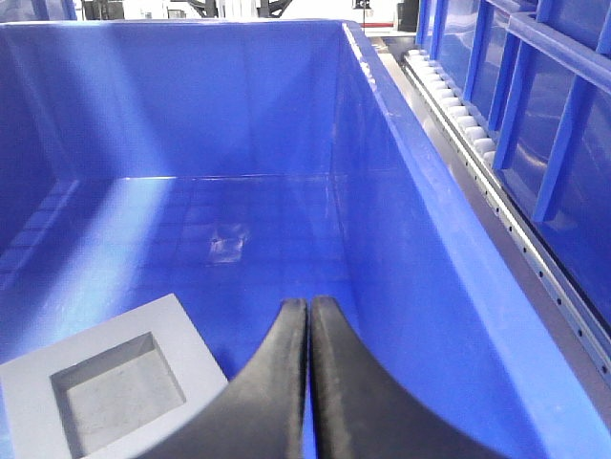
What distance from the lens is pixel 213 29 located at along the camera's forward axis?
0.461m

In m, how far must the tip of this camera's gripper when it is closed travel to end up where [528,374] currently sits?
0.064

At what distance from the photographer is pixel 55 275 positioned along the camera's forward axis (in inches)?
16.25

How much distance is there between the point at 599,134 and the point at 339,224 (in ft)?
0.757

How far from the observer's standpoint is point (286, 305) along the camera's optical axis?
0.108 meters

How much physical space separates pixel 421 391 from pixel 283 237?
260 millimetres

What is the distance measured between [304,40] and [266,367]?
0.437 m

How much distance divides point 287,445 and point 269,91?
1.533 ft

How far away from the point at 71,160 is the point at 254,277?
27.5cm

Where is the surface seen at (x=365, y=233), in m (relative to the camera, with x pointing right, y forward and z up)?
(0.043, 0.342, -0.013)

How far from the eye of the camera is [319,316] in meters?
0.104

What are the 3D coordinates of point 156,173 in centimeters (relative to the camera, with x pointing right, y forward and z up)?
(-17.2, 54.6, 4.8)

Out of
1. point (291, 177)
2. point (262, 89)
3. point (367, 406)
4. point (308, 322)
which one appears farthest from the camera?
point (291, 177)

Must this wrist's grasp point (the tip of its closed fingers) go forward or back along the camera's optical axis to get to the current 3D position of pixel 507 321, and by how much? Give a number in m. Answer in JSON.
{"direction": "forward", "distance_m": 0.028}

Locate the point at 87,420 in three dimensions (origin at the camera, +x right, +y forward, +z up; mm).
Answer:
(-105, 230, -99)

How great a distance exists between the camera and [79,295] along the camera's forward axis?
1.288 ft

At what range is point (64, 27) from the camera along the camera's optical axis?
0.454 m

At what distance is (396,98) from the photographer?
30.8 cm

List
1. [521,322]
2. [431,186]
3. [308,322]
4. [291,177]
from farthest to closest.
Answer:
1. [291,177]
2. [431,186]
3. [521,322]
4. [308,322]

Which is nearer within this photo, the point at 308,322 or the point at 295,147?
the point at 308,322

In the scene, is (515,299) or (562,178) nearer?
(515,299)

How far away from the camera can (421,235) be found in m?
0.212

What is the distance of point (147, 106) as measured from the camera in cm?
50.1

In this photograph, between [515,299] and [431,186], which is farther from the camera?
[431,186]

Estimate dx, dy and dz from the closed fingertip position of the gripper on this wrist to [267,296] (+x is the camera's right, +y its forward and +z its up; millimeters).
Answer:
(-31, 270, -37)

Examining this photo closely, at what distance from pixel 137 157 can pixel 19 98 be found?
12.4 centimetres

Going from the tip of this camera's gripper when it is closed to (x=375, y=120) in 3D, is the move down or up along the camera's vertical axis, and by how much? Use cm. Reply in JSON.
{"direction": "up", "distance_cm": 9.2}
